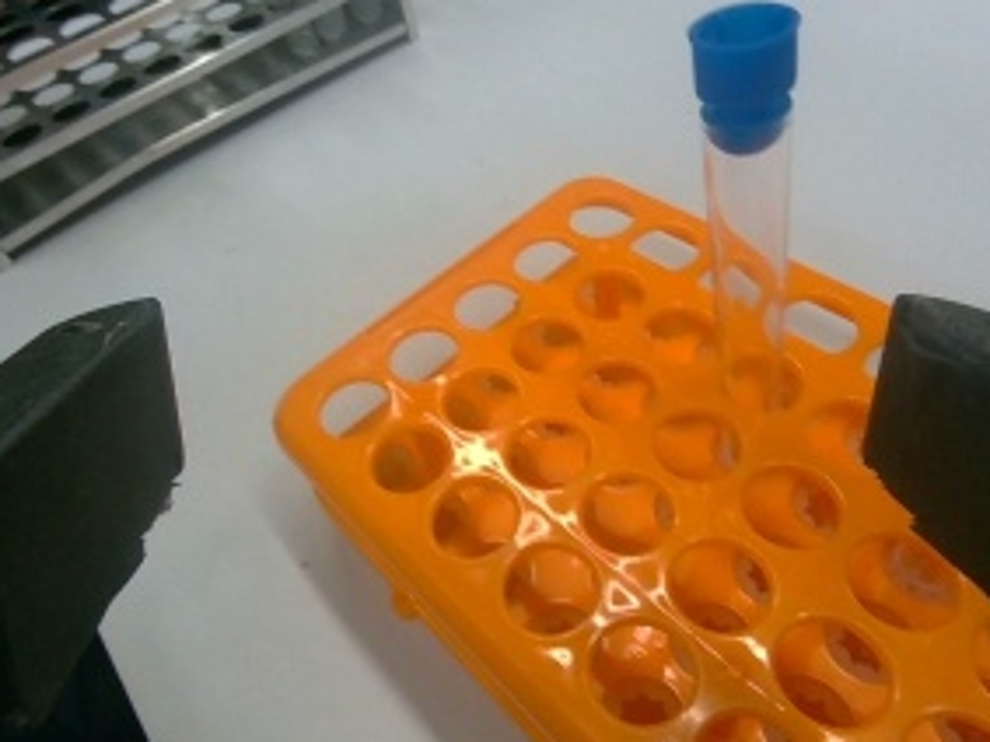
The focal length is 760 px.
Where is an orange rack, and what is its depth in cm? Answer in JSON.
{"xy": [641, 537], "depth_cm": 15.1}
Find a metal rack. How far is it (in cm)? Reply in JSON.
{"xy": [138, 64], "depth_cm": 35.8}
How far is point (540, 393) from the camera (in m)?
0.178
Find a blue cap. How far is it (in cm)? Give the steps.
Location: (743, 36)
Endpoints: (745, 5), (745, 152)
Span in the image = 152 - 5 = 147 px
Physical span ≈ 2.3 cm
Depth = focal length × physical span / span in the image = 760 × 2.3 / 147 = 11.9 cm
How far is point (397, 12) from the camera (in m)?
0.410
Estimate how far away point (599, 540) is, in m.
0.151
